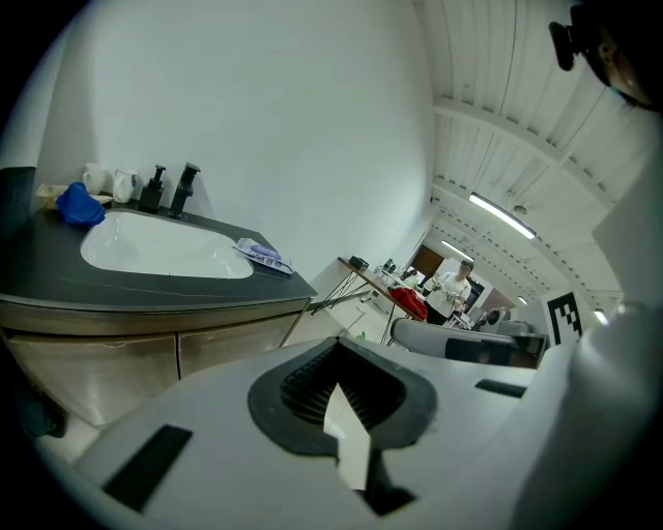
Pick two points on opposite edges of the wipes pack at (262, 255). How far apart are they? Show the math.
Real span ≈ 21.7 cm
Edge pixels: (236, 242), (293, 270)
Apparent span = √((293 - 236)² + (270 - 242)²) = 64 px
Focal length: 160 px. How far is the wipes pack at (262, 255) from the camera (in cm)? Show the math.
Distance from the camera = focal length · real span / apparent span = 160 · 21.7 / 64 = 54.2 cm
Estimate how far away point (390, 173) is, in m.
1.42
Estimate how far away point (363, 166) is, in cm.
107.2
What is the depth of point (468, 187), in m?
2.52
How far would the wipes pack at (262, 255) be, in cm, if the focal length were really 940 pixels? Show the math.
Distance from the camera = focal length · real span / apparent span = 940 · 21.7 / 64 = 318.7 cm
